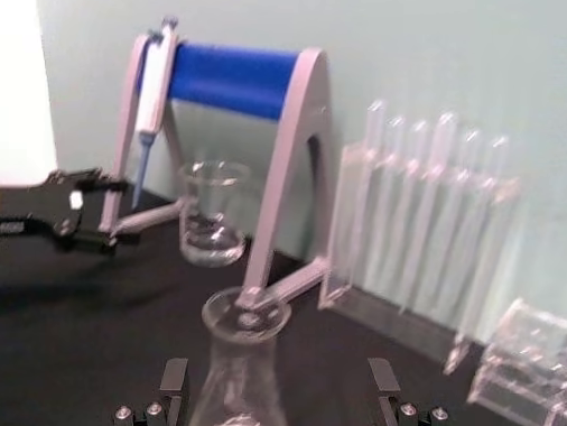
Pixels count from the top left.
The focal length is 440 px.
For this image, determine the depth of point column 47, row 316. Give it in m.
Somewhere near 0.435 meters.
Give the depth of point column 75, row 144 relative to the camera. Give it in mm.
997 millimeters.
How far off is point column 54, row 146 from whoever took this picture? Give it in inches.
42.3 inches.
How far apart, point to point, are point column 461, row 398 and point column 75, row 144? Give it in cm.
Around 93.8 centimeters.
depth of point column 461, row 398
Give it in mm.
391 millimeters from the camera.
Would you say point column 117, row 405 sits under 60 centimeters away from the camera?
Yes.
